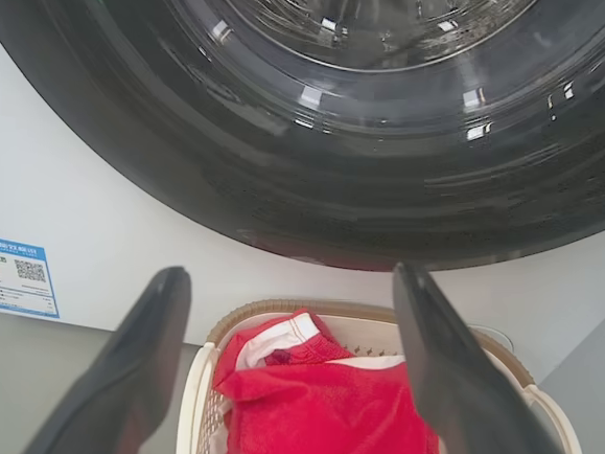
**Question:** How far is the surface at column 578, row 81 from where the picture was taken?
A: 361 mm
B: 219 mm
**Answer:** A

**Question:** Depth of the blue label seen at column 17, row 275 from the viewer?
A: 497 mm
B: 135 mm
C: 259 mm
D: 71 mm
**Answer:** A

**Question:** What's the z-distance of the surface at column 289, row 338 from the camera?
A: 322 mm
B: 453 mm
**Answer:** B

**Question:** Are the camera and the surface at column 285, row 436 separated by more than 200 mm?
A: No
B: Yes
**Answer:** B

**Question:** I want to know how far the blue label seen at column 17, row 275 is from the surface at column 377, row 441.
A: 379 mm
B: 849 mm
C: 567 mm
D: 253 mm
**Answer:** A

